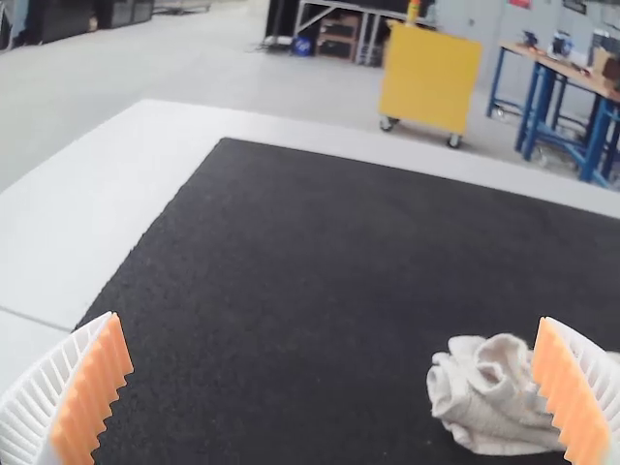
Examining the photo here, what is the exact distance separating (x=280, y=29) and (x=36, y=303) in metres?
7.292

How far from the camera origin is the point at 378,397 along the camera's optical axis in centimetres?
38.8

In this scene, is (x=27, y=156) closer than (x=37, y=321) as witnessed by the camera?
No

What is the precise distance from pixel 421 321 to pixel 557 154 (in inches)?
186.16

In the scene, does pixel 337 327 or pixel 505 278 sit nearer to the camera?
pixel 337 327

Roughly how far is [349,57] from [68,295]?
712.1cm

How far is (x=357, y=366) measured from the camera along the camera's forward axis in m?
0.418

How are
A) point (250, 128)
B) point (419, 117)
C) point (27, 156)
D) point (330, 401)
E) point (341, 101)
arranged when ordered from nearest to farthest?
point (330, 401) < point (250, 128) < point (27, 156) < point (419, 117) < point (341, 101)

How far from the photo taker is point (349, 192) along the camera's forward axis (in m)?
0.744

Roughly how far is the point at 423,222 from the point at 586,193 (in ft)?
1.768

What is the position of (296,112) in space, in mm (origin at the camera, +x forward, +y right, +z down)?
(4119, -293, -1019)

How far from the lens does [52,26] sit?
18.164ft

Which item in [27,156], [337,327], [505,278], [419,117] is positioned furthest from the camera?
[419,117]

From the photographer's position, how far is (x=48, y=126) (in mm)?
3106

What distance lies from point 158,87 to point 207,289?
427.0 centimetres

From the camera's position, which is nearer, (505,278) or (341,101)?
(505,278)

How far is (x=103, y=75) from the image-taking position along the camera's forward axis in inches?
177.77

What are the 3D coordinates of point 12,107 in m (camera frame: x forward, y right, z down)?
(3.407, -2.594, -1.088)

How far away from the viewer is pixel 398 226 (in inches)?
26.45

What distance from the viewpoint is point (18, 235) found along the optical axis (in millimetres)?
491

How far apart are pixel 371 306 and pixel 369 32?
701.0 cm

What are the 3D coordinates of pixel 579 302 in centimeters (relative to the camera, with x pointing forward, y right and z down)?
(57.3, 29.3, 7.2)

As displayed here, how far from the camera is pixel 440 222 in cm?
70.9
